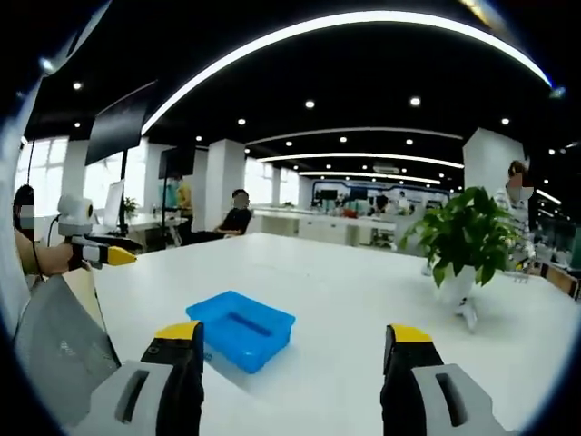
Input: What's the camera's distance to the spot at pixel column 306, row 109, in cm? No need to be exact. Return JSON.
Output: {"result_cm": 291}
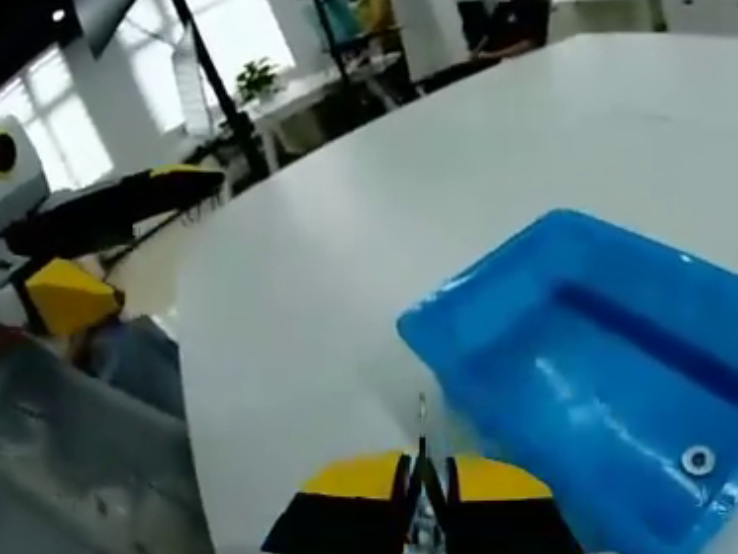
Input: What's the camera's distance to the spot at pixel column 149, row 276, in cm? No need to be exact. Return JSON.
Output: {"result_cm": 311}
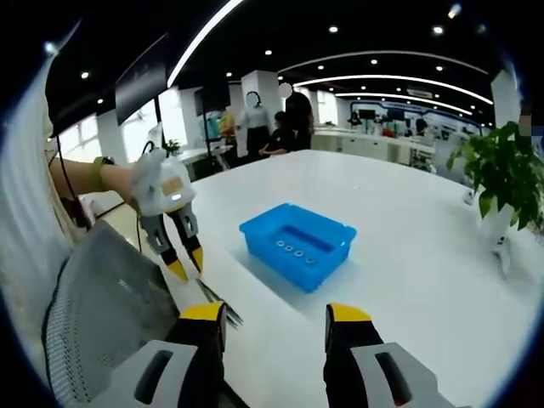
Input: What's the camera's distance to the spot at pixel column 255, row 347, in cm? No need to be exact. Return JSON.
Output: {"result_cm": 17}
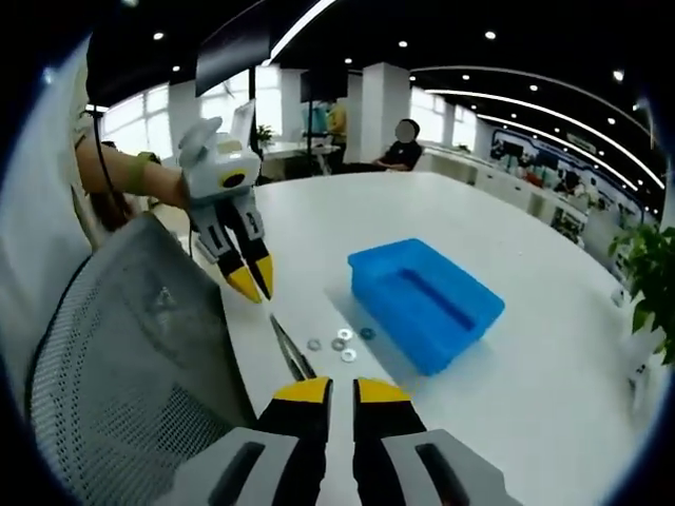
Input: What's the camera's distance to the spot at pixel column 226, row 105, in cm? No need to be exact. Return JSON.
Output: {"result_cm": 279}
